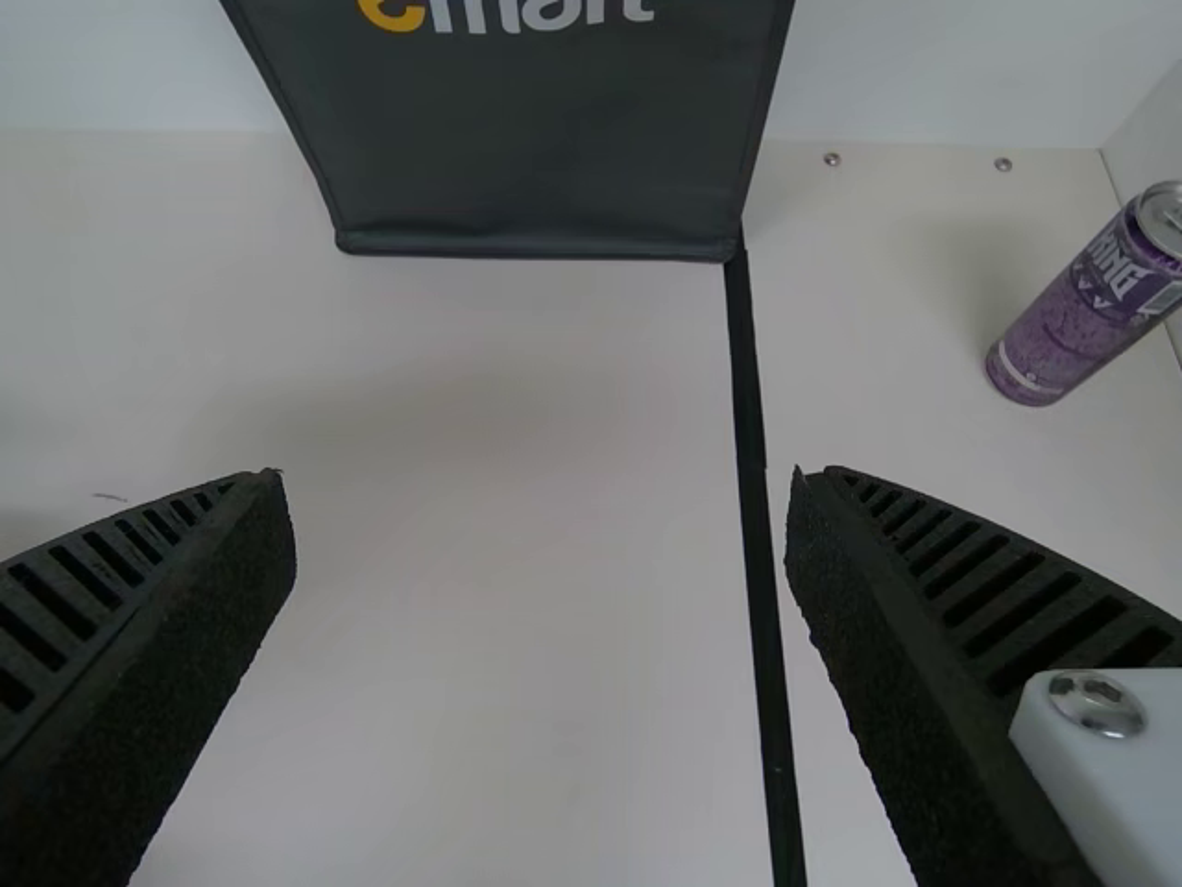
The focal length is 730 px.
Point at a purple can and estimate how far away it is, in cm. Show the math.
Location: (1088, 305)
Edges: (1067, 264), (1142, 335)
Span in the image = sqrt((1142 - 1067)**2 + (335 - 264)**2) = 103 px
Physical span ~ 5.8 cm
Depth = focal length * physical span / span in the image = 730 * 5.8 / 103 = 41.1 cm
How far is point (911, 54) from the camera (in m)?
0.53
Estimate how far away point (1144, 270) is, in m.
0.38
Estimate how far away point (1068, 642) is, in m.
0.07
